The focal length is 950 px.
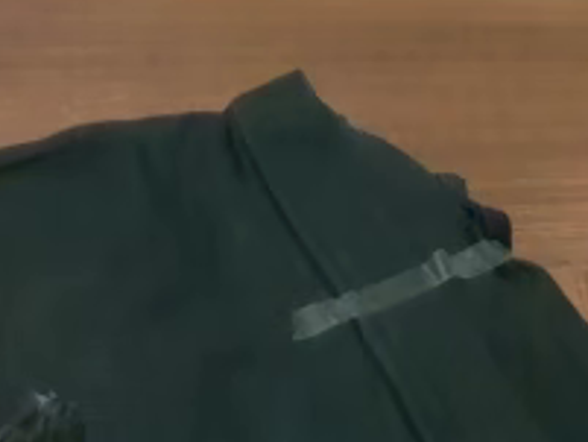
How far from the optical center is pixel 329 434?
10.71 inches

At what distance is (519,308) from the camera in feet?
0.971

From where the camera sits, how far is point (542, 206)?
1.352ft

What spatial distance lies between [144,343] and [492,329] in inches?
4.05

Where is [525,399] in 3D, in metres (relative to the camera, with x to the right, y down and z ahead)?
(0.066, 0.052, 0.273)

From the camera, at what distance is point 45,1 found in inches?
23.89

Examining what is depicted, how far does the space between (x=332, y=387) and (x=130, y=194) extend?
0.116m

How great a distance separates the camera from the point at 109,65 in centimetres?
53.8

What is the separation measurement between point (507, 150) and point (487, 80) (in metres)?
0.071

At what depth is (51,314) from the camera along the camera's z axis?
0.322 meters

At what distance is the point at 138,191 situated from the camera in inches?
14.19

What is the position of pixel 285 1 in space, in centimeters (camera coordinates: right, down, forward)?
(-0.5, -13.4, 59.5)

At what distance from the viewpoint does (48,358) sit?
309 mm

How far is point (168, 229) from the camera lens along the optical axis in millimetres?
344

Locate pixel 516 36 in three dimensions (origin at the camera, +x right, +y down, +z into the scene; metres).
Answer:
(0.128, -0.107, 0.541)
